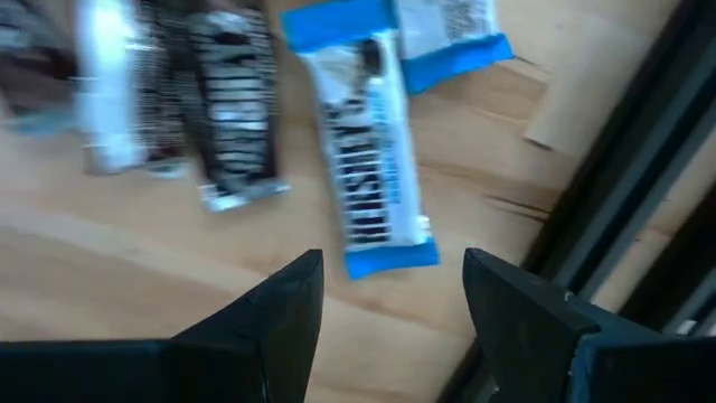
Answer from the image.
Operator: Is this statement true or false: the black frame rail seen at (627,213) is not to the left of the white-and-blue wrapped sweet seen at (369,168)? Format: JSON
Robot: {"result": "true"}
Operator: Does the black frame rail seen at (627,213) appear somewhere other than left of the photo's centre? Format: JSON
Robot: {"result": "yes"}
